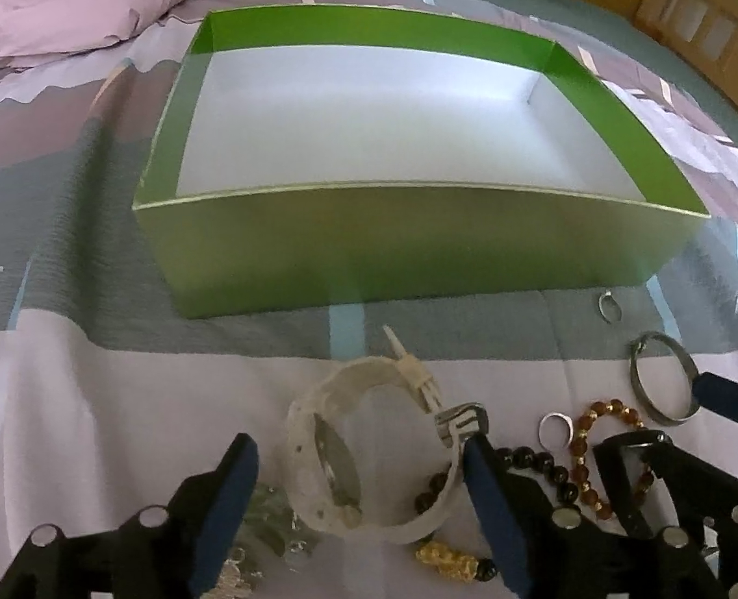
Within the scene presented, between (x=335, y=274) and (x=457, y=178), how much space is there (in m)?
0.126

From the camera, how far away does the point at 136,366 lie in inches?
5.94

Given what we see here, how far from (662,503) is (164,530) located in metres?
0.221

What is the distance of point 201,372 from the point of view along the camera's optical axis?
0.508ft

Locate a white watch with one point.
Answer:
(353, 445)

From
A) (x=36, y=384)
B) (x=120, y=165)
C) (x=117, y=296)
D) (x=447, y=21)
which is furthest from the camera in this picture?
(x=447, y=21)

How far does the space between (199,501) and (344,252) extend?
0.100 metres

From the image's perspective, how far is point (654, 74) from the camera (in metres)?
0.496

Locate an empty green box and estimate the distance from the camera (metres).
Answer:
(411, 250), 0.154 metres

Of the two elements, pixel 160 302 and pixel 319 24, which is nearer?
pixel 160 302

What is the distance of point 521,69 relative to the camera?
0.937ft

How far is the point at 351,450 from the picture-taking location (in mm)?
147

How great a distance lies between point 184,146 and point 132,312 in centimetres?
8.4

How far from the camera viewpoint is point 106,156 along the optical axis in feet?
0.697

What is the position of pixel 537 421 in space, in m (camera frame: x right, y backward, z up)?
(0.077, -0.164, -0.054)

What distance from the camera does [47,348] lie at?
0.125 meters

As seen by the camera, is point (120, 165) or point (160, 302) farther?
point (120, 165)

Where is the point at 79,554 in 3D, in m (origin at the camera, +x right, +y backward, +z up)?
(-0.063, -0.056, -0.054)

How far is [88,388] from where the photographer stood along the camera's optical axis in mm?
130
